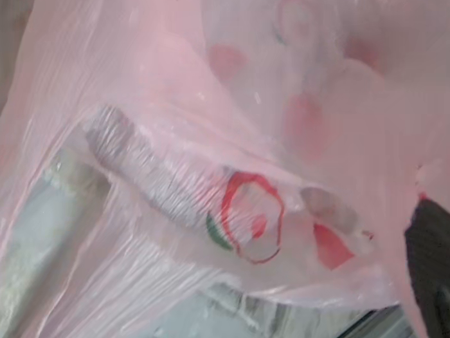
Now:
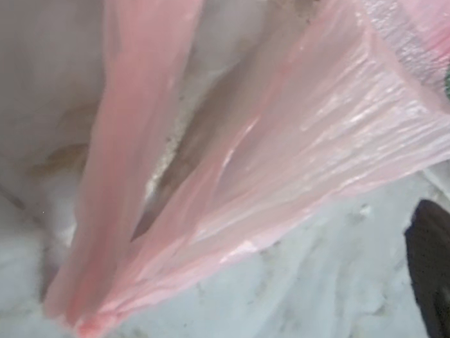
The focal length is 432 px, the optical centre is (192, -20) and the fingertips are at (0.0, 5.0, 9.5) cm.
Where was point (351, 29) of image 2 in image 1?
[121, 222]
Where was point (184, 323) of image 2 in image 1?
out of view
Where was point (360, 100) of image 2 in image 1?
[130, 267]
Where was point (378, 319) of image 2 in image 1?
out of view
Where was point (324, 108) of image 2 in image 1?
[106, 278]
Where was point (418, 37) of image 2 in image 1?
[187, 196]
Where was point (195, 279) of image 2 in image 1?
out of view
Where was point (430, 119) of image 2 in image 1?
[176, 270]
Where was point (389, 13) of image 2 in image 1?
[164, 184]
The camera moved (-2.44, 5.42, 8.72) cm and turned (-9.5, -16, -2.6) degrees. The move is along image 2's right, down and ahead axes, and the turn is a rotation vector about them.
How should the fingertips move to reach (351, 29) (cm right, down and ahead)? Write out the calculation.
Same point in image 1: (121, 222)
Lens distortion: small
Without the rotation = (121, 222) rotated by (9.5, 16, 2.6) degrees = (235, 133)
Parallax in x = 235 - 351 = -116 px
Pixels from centre = 235 - 192 = 43 px
Depth = (focal length * move right - pixels from centre * move ahead) / parallax = (432 * (-2.44) - 43 * 8.72) / (-116) = (-1054.08 - 374.96) / (-116) = -1429.04 / (-116) = 12.3 cm
Right of the camera = (x - centre x) * depth / focal length = (351 - 192) * 12.3 / 432 = 4.5 cm
Down from the camera = (y - centre y) * depth / focal length = (29 - (-20)) * 12.3 / 432 = 1.4 cm
From the fingertips = (right, down, depth) - fingertips = (4.5, 1.4, 12.3) - (0.0, 5.0, 9.5) = (4.5, -3.6, 2.8) cm
Is that point where the fingertips would close? no
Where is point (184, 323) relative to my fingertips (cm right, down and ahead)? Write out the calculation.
Same point in image 1: out of view, so can't triangulate
Estimated depth: about 14.0 cm
Right of the camera: about -0.2 cm
Down from the camera: about 10.4 cm
From the fingertips = (right, down, depth) - fingertips = (-0.2, 10.4, 14.0) - (0.0, 5.0, 9.5) = (-0.2, 5.4, 4.5) cm
Is that point where the fingertips would close? no
